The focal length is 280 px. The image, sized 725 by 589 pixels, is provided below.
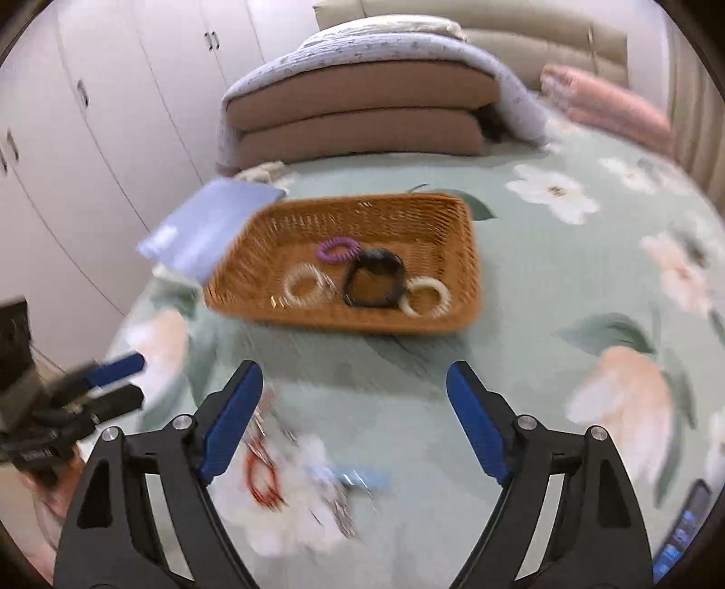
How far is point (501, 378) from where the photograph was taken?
0.23 meters

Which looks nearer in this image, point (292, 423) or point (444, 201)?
point (292, 423)

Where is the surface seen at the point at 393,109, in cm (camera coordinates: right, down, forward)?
(8.9, -39.3, 51.2)

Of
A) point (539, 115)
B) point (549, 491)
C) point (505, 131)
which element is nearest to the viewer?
point (549, 491)

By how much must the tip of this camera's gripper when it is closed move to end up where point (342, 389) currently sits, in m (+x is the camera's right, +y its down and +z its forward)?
(-0.011, 0.060, 0.131)

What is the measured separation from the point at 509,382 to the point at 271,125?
700mm

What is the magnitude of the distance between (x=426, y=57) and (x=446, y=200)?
14.98 inches

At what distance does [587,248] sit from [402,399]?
35.3 centimetres

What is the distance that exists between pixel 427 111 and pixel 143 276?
1254mm

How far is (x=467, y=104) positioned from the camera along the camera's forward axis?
1.551 ft

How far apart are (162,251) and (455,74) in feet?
2.16

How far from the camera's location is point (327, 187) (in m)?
0.52

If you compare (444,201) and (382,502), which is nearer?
(382,502)

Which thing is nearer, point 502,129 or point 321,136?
point 321,136

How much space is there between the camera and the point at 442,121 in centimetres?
49.7

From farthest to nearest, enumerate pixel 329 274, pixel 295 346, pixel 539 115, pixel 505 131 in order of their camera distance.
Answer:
pixel 505 131 > pixel 539 115 > pixel 329 274 > pixel 295 346

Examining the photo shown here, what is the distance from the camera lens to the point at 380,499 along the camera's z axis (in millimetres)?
186

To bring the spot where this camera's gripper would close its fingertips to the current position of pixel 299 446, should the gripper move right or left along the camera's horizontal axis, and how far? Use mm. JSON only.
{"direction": "left", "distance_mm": 51}

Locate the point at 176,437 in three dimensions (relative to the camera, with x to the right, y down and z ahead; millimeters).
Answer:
(-53, 44, 63)

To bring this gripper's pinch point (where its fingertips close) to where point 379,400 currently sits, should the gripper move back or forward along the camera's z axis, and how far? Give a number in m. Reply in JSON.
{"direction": "forward", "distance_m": 0.117}

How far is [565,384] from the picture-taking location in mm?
207

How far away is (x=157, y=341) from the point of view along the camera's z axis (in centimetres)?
34.6

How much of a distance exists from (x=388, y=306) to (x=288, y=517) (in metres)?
0.23

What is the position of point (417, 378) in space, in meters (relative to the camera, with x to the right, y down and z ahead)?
(0.061, 0.084, 0.253)

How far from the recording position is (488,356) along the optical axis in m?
0.25

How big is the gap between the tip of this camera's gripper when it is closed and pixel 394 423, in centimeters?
13.5

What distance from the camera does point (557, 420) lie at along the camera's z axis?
7.42 inches
